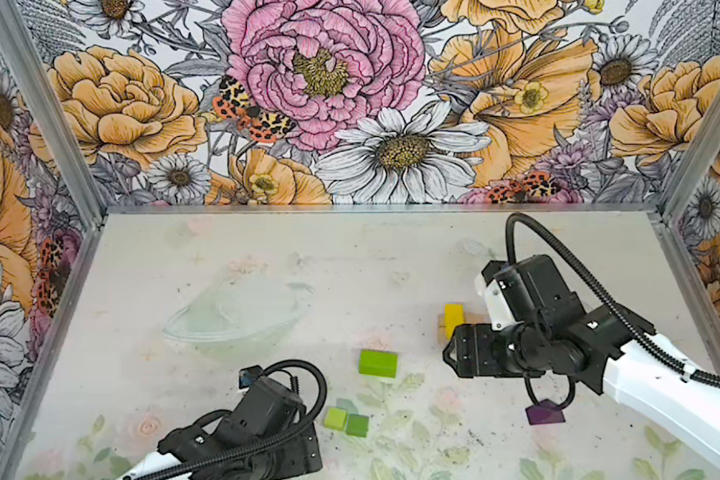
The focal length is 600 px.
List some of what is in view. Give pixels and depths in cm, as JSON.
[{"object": "large green block", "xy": [375, 363], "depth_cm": 101.7}]
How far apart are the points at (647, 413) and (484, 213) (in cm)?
75.9
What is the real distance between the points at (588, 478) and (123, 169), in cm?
100.1
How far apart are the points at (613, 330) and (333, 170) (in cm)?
73.3
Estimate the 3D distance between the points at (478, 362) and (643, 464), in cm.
37.5
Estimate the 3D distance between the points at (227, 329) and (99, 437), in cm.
26.3
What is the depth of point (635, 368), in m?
0.545
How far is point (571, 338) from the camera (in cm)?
59.1
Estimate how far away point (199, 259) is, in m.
1.160
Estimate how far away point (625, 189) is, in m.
1.257
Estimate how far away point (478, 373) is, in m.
0.727
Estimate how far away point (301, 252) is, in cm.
116.8
